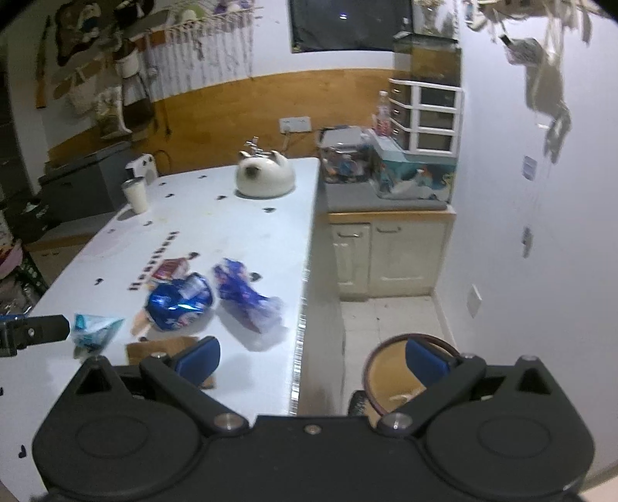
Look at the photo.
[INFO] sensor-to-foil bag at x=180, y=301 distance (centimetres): 39.1
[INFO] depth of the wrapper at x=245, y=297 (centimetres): 36.2
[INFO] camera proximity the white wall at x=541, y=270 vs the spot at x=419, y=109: white wall at x=541, y=270
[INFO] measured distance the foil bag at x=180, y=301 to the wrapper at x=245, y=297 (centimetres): 11.5
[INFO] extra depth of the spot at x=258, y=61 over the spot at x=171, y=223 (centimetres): 54.4
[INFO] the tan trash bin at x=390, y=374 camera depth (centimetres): 71.6
